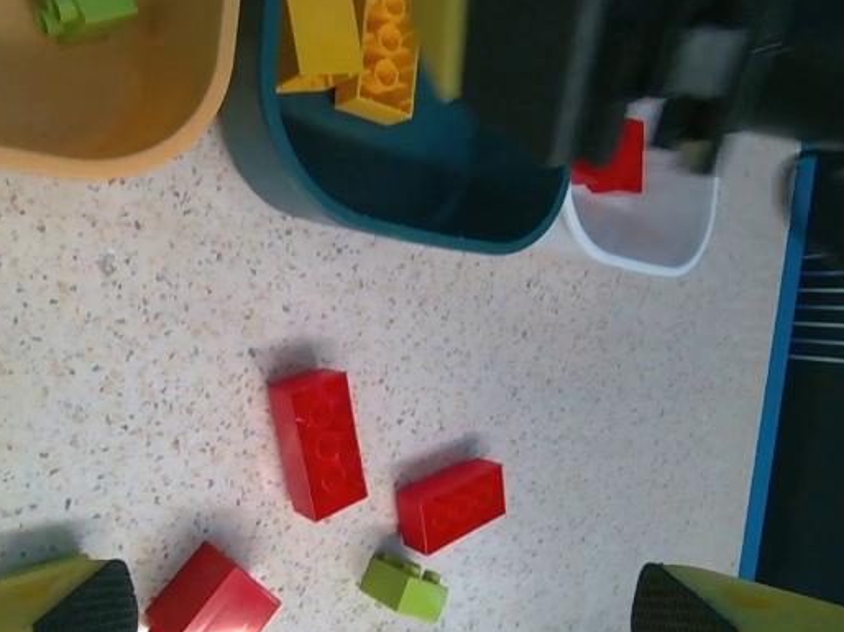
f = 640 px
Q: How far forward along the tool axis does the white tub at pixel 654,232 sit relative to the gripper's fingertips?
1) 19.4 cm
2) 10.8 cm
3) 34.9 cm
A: 3
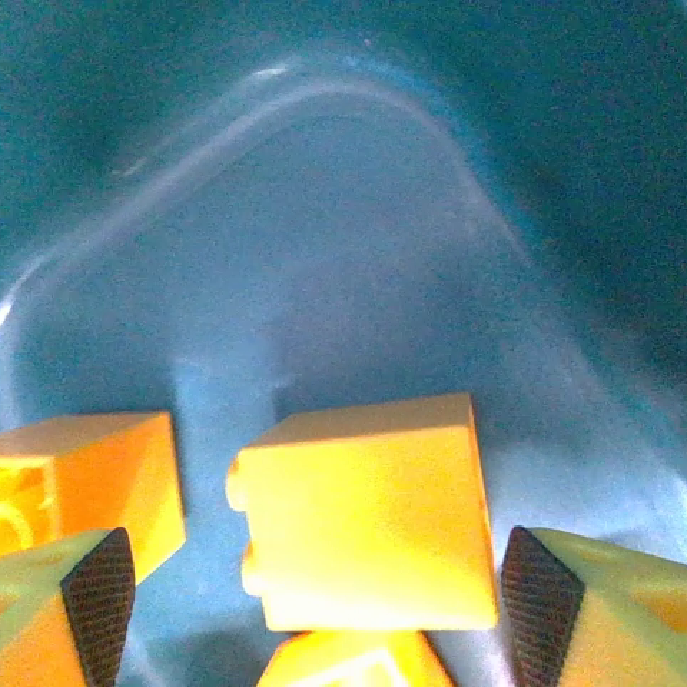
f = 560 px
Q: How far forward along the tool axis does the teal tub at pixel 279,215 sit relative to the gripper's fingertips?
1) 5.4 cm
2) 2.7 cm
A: 1
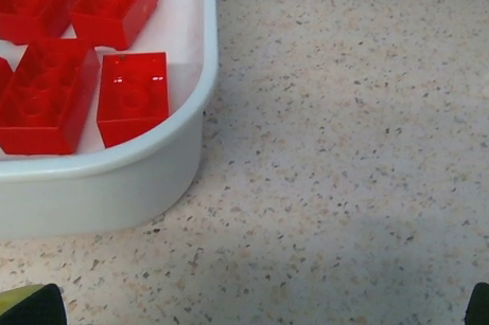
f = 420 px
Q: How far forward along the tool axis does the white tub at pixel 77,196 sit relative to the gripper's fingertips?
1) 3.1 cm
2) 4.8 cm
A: 2
